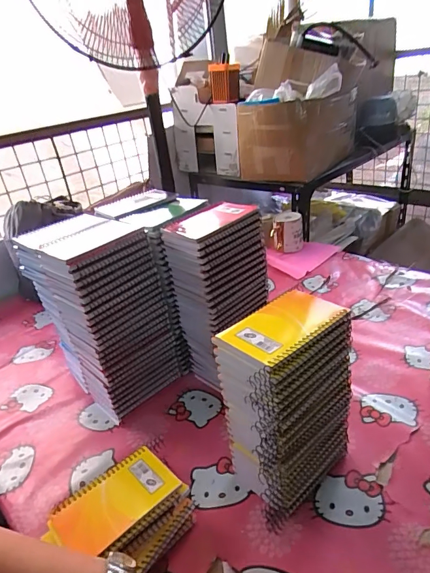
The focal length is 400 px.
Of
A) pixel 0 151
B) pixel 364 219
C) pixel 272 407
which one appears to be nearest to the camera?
pixel 272 407

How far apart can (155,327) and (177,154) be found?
36.40 inches

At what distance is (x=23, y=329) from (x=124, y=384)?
1.430 feet

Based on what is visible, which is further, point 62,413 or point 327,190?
point 327,190

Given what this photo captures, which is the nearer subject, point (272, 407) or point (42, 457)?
point (272, 407)

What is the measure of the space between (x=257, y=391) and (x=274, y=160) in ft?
2.970

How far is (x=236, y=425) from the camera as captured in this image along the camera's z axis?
47.8 centimetres

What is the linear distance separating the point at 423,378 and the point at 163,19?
2.152 metres

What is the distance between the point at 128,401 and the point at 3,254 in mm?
633

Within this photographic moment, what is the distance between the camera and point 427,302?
32.40 inches

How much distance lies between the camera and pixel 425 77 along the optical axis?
158.5 cm

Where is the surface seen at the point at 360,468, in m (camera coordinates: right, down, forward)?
(0.188, 0.236, 0.520)

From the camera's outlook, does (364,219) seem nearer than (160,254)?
No

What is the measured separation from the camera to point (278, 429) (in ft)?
1.322

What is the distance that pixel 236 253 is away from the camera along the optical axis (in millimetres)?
594

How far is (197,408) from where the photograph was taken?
0.651 meters

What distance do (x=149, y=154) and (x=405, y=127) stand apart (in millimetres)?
950

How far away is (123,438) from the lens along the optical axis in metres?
0.613

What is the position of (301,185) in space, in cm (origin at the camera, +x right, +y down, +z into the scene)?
(24.5, -28.6, 113.5)

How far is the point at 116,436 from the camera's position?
0.617 m

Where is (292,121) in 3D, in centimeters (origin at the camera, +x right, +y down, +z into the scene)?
(20.1, -43.0, 104.2)

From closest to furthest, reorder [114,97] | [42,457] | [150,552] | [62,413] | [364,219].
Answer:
[150,552] → [42,457] → [62,413] → [364,219] → [114,97]

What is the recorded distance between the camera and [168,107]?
1.265m
